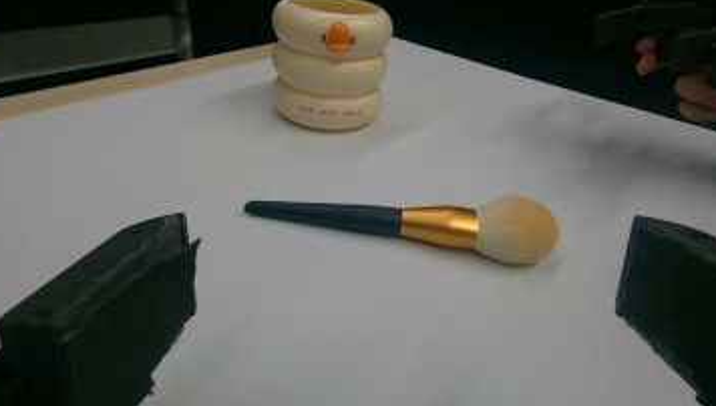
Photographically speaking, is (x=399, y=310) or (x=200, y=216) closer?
(x=399, y=310)

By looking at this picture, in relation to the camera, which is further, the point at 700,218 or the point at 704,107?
the point at 704,107

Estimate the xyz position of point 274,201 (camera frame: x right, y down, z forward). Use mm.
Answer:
(-54, -1, 285)

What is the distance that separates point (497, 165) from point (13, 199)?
0.354 m

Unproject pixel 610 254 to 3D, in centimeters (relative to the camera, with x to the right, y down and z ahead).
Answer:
(17.4, 3.5, 29.7)

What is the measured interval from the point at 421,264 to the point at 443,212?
0.117ft

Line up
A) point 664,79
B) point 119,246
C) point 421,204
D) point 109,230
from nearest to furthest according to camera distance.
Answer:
1. point 119,246
2. point 109,230
3. point 421,204
4. point 664,79

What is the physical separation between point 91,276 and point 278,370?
149mm

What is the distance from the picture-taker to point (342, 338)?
0.216 metres

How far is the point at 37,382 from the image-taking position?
55mm

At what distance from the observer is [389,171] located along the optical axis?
0.351 metres

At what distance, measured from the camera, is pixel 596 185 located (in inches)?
14.68

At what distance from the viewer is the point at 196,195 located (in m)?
0.296

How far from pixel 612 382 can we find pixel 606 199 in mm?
186

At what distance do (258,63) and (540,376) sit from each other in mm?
452

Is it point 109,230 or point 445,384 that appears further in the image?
point 109,230

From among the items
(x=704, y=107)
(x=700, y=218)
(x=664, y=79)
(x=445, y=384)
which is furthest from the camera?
(x=664, y=79)

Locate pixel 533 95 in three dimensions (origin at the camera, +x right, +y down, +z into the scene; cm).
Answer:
(22.2, -13.5, 54.3)

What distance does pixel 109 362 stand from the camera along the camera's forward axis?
0.205 feet

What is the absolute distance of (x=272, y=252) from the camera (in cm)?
26.0

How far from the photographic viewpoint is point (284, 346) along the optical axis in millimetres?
208

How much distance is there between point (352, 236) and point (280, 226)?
0.047 m

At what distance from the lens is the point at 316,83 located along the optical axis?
363mm
